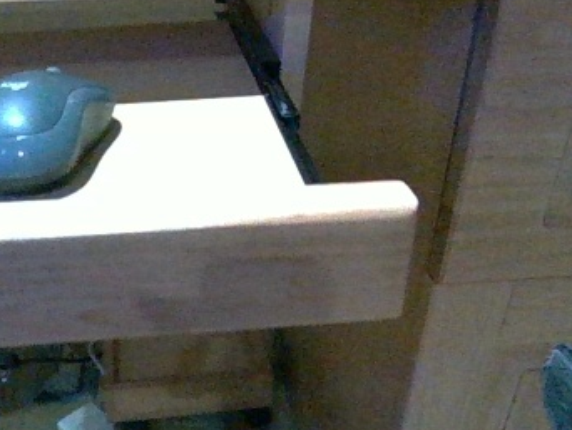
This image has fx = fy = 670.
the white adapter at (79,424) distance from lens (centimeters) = 97.4
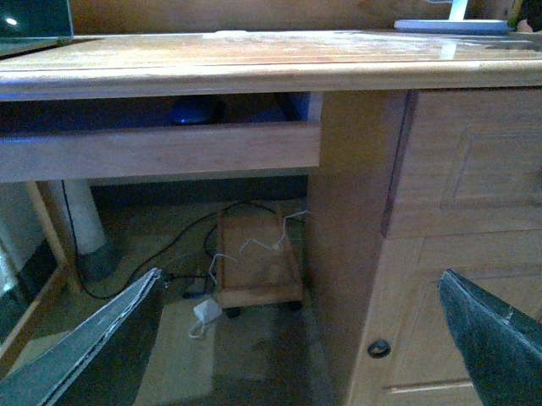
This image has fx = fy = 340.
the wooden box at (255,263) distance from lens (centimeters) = 106.0
